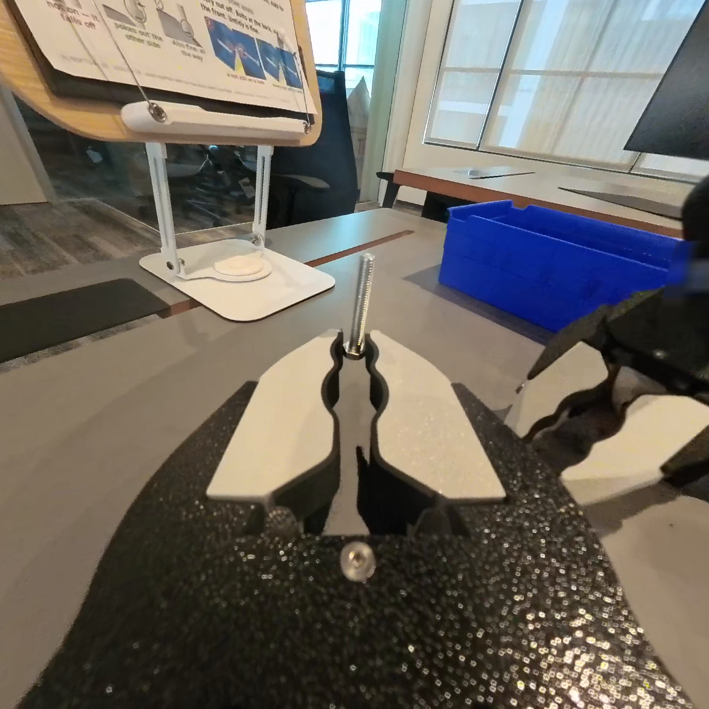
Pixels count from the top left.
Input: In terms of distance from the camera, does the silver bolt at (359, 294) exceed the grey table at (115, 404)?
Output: nope
